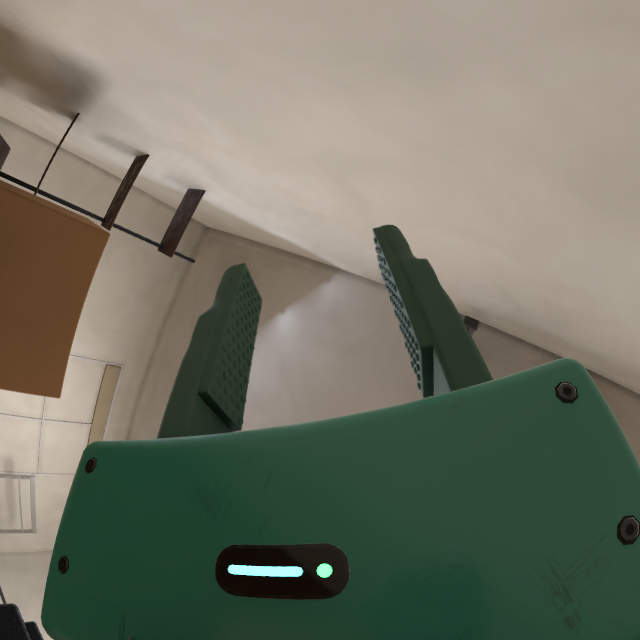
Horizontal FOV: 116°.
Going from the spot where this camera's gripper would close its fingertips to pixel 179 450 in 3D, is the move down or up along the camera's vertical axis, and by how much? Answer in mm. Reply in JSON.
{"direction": "down", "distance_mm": 53}

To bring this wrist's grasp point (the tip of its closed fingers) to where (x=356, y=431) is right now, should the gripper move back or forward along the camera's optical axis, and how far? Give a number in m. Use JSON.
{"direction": "back", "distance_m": 0.097}

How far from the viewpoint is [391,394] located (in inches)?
66.29

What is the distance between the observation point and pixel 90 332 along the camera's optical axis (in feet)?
7.835

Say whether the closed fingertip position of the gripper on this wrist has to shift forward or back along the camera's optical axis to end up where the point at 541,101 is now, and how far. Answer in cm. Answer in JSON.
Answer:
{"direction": "forward", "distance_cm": 9.5}

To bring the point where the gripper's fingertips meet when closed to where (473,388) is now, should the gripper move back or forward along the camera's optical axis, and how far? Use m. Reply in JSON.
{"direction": "back", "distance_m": 0.097}

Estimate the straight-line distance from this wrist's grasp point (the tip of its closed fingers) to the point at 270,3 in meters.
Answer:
0.392

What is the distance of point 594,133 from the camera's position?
22.5 centimetres

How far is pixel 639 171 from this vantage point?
215 millimetres

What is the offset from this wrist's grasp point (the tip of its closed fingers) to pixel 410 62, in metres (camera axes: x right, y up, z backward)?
(0.115, 0.289, -0.147)

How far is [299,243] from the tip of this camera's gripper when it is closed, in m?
1.741

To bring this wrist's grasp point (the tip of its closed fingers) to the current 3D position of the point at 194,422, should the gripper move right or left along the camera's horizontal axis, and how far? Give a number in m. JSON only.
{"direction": "left", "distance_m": 0.030}

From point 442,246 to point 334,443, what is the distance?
91.0 cm

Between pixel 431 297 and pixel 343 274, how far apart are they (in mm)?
1965

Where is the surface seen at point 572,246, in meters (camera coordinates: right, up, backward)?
(0.490, 0.143, -0.467)

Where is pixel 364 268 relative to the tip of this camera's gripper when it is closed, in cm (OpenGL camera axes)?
(24.3, 24.9, -154.1)

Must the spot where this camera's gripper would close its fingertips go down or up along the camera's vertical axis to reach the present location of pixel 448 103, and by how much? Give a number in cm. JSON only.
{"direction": "up", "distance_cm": 26.1}

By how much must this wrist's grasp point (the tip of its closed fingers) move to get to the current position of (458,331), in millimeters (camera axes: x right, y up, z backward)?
(36, -32, 72)

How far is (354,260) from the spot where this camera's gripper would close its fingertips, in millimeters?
1501

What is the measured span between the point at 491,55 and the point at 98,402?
141.70 inches
